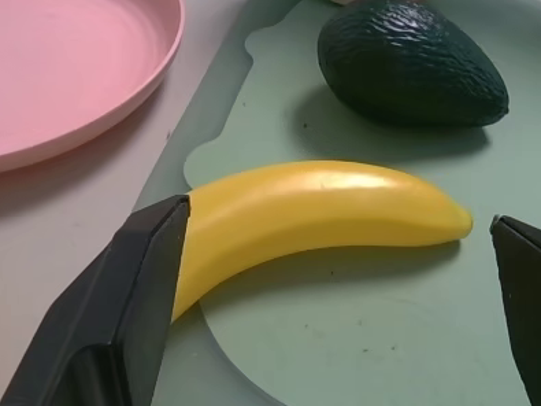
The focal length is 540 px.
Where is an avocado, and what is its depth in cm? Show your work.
Pixel: (397, 63)
Edges: (319, 61), (489, 61)
Apparent size = 489 − 319 = 170 px
Actual size ≈ 8.1 cm
Distance from the camera = focal length × actual size / apparent size = 540 × 8.1 / 170 = 25.7 cm
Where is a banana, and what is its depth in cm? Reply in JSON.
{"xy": [258, 216], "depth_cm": 19.9}
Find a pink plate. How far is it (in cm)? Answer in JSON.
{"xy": [11, 43], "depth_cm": 29.6}
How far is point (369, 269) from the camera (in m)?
0.22
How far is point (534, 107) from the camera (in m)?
0.29
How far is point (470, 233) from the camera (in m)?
0.23
